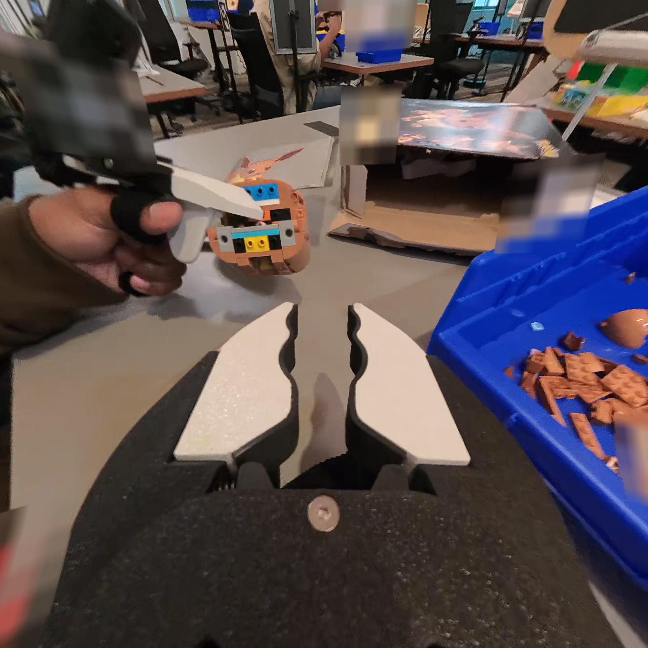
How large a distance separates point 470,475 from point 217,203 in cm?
18.5

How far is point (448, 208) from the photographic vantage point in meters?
0.381

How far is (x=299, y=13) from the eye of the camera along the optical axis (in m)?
1.458

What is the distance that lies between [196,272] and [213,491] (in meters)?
0.289

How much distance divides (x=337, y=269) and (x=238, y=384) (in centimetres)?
24.0

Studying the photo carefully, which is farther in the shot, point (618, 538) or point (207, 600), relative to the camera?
point (618, 538)

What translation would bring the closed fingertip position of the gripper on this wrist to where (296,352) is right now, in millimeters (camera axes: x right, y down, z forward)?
(-23, 33, 89)

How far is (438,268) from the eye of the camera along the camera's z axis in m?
0.304

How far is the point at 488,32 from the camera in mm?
3244

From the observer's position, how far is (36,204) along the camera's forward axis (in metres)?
0.185

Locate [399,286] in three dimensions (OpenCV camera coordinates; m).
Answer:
(0.079, -0.039, 0.285)

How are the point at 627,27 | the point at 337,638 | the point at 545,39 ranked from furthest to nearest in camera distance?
the point at 545,39, the point at 627,27, the point at 337,638

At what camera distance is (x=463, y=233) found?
0.340 m

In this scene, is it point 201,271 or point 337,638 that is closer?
point 337,638

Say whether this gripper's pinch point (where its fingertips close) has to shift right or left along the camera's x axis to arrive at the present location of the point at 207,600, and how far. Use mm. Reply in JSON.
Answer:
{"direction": "left", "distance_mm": 17}

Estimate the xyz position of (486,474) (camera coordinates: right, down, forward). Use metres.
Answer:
(0.036, 0.034, 0.061)

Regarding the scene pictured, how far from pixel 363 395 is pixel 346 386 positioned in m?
0.136

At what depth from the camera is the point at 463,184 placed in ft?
1.396

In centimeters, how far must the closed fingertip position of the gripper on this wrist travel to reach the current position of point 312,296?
13.4

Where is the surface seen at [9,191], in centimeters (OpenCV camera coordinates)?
(-77.0, -32.3, 66.5)

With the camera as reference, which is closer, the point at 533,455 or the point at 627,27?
the point at 533,455

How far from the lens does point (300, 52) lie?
1569 millimetres

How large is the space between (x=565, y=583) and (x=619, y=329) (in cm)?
27.5

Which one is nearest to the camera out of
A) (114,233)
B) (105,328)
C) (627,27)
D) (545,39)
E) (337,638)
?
(337,638)

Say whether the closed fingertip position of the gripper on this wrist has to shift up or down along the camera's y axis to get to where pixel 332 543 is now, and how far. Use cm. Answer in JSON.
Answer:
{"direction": "down", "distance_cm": 4.6}

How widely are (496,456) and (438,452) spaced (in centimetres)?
1.4

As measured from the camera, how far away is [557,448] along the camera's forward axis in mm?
133
